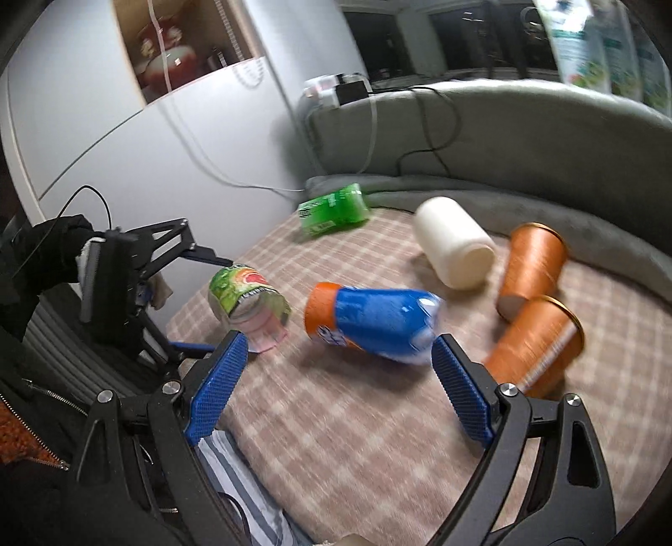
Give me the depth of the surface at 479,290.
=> The depth is 25.5 centimetres.
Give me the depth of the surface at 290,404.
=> The depth is 22.7 centimetres.
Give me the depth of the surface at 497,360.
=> The depth is 14.4 centimetres.
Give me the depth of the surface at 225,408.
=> The depth is 23.9 centimetres.
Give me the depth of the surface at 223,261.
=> The depth is 26.5 centimetres.
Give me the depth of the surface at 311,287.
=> The depth is 36.0 centimetres.
